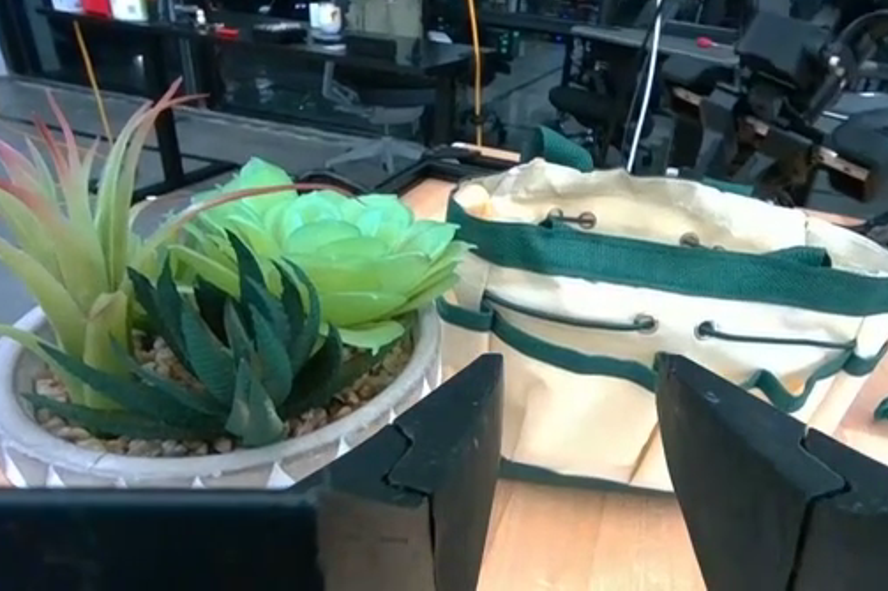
<question>which way to nudge the arm for the potted plant at 145,394, left or right</question>
<answer>left</answer>
<question>How far would my fingertips travel in a straight line to get to the white plant pot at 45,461? I need it in centimetres. Just the number.</question>
<answer>13.0</answer>
<question>distance camera the potted plant at 145,394
I need it in centimetres. Just the number.</question>
<answer>14.4</answer>
